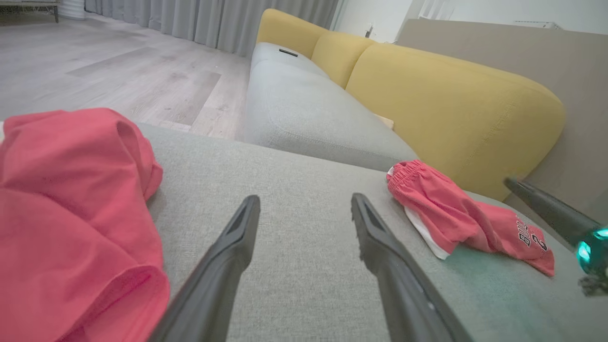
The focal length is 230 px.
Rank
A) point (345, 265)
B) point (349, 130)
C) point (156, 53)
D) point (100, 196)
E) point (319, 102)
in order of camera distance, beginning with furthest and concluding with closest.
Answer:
point (156, 53)
point (319, 102)
point (349, 130)
point (345, 265)
point (100, 196)

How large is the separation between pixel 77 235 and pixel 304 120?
582mm

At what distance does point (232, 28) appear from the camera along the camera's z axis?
3.136 meters

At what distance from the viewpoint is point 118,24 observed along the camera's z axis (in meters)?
2.596

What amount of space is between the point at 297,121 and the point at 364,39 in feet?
4.642

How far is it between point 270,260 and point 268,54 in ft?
5.632

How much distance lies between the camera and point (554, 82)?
75.5cm

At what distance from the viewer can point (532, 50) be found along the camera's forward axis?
32.97 inches

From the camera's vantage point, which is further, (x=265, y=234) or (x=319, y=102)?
(x=319, y=102)

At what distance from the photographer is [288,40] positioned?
8.329 ft

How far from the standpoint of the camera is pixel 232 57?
3.033m

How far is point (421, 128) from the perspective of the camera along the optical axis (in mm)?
886

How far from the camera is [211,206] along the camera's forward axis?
0.773ft

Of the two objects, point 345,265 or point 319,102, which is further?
point 319,102

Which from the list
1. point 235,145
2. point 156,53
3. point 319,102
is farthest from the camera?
point 156,53

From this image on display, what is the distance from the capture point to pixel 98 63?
144.1 cm

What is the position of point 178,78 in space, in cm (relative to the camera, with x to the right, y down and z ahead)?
(-92.8, -76.3, 168.7)

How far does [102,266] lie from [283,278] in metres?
0.124

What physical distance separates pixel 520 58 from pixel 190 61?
2.446 m

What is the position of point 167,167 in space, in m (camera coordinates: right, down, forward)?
(-0.159, -0.016, 0.269)

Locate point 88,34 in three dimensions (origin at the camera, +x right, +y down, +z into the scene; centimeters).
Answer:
(-188.4, -128.4, 190.1)

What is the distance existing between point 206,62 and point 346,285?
8.875ft

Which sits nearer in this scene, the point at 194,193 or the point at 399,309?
the point at 399,309
